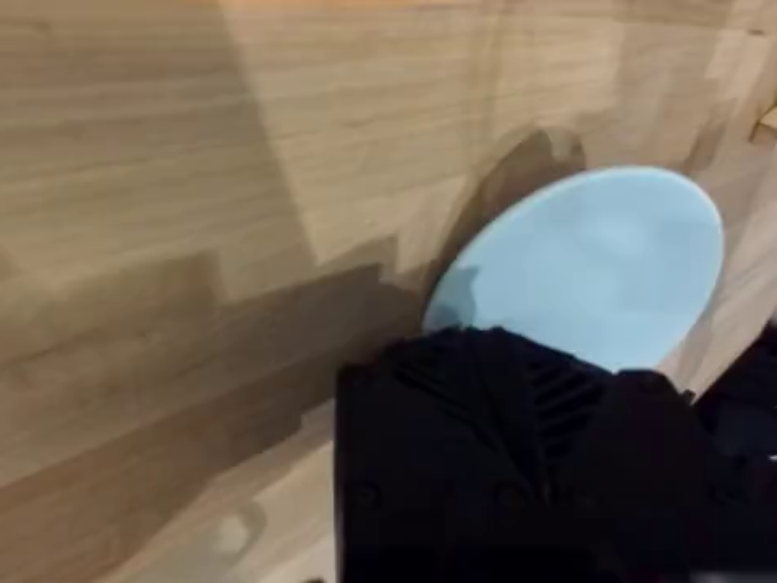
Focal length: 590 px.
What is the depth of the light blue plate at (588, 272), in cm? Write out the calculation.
Real size ≈ 7.9 cm
Opposite edges: (478, 235), (714, 286)
Apparent size = √((714 - 478)² + (286 - 235)²) = 241 px
Depth = focal length · real size / apparent size = 590 · 7.9 / 241 = 19.3 cm
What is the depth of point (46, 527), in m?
0.129
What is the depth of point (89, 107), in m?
0.096
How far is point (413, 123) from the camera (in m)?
0.152
